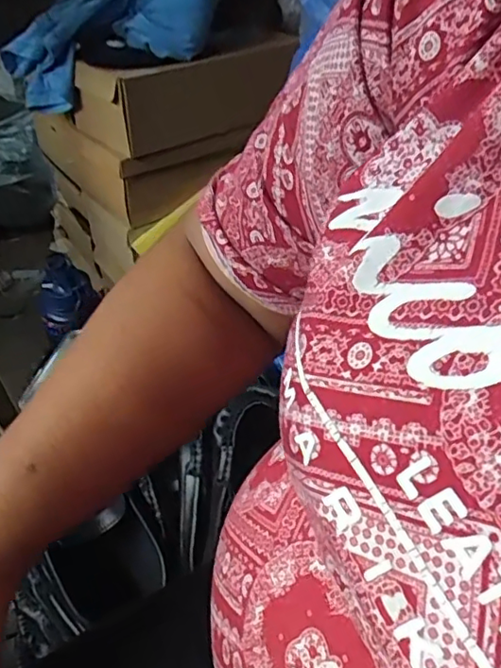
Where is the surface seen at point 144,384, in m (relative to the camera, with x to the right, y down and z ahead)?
(-0.053, 0.025, 0.290)

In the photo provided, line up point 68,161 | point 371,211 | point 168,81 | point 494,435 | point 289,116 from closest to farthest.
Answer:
point 494,435, point 371,211, point 289,116, point 168,81, point 68,161

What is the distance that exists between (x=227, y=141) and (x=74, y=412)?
72.1 centimetres

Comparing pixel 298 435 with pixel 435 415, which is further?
pixel 298 435

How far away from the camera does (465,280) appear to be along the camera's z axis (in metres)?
0.154

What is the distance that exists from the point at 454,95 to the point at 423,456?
0.103 metres

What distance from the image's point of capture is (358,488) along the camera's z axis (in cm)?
15.4

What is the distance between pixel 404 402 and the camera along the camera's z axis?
0.150 metres

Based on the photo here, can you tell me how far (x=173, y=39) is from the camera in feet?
2.637

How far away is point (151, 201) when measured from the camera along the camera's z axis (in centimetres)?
87.9

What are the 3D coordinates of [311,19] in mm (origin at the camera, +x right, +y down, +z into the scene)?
(57, -297, 573)

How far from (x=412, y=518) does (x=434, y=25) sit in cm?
14.3

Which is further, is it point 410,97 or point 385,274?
point 410,97

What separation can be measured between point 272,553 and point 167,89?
0.738 meters

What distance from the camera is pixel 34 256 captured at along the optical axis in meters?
1.446

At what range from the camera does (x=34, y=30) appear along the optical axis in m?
0.851

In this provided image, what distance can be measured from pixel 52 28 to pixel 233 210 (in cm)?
73.2

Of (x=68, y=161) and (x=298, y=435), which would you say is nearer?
(x=298, y=435)

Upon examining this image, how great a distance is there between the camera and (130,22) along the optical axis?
0.845 m

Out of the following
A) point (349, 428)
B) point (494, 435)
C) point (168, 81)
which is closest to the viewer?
point (494, 435)

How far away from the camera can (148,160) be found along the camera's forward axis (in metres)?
0.851

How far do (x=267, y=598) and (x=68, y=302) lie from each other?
0.686 metres

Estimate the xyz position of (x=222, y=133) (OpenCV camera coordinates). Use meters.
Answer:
(-0.043, -0.302, 0.905)
